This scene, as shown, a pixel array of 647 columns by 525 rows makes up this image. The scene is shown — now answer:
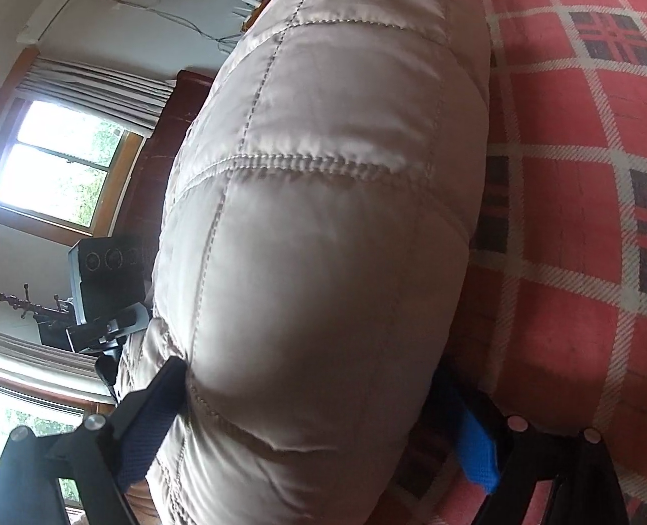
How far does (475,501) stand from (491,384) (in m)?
0.05

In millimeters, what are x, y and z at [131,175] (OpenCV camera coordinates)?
(-1464, -692, 1949)

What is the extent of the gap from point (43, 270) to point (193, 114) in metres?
1.75

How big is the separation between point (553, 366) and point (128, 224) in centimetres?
250.0

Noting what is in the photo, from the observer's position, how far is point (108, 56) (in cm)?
161.8

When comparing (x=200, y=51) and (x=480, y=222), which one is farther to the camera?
(x=200, y=51)

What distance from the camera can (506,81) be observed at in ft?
0.44

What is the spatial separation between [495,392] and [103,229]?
8.581ft

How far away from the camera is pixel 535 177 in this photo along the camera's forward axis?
4.54 inches

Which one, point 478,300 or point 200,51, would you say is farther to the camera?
point 200,51

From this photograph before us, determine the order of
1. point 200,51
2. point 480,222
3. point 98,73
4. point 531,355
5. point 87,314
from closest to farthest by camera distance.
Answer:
point 531,355 < point 480,222 < point 87,314 < point 98,73 < point 200,51

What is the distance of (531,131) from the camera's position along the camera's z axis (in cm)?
11.9

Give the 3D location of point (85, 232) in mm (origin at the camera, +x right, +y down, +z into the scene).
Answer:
(-1867, -265, 1867)

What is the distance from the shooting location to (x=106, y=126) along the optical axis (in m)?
1.82

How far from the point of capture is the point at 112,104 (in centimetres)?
169.5

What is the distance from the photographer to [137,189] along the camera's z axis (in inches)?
78.37

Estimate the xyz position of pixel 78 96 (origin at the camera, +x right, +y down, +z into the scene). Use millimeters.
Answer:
(-1830, -1316, 1500)

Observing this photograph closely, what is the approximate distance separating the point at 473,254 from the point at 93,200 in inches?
104.64

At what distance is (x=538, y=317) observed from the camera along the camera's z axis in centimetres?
10.2

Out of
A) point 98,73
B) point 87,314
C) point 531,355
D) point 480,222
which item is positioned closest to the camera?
point 531,355

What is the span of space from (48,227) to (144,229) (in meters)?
0.84

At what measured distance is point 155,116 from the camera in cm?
193.7

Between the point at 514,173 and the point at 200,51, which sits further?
the point at 200,51
